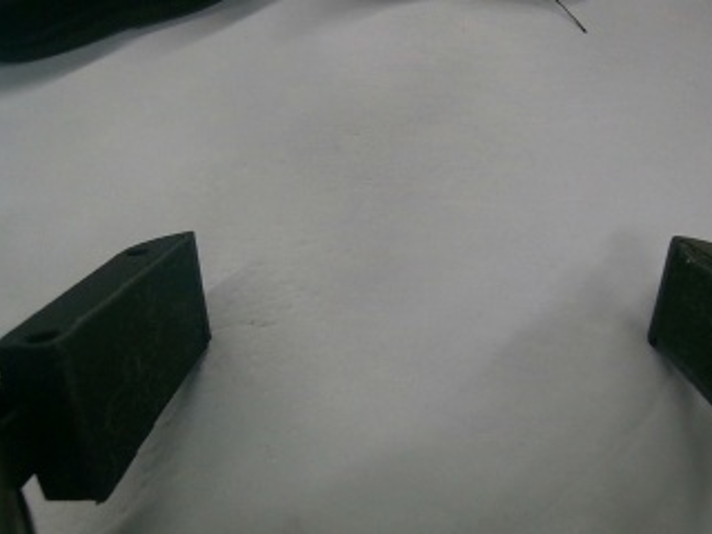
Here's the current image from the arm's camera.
1. What is the distance between the camera and the point at column 1, row 170 in centimeters? A rough figure will do. Use a full sentence.
Measured from the camera, the point at column 1, row 170 is 12 cm away.
2. How far from the camera would you say the point at column 390, row 94 is in centimeters? A rough figure will do. Use a full sentence.
From the lens, the point at column 390, row 94 is about 13 cm away.
3. What's the range from the camera to the point at column 345, row 388 in centimeters? A rough figure will do. Use a full sentence.
The z-distance from the camera to the point at column 345, row 388 is 10 cm.
4. What's the depth of the point at column 301, row 87 in this frame in centimeters? A rough figure will do. Use a full sentence.
The picture puts the point at column 301, row 87 at a depth of 13 cm.
5. Tell me if the point at column 312, row 297 is nearer to the camera than 20 cm.
Yes.
6. what depth is the point at column 544, row 341 at
Measure in centimeters. A rough figure will do. Use a full sentence.
Measured from the camera, the point at column 544, row 341 is 10 cm away.
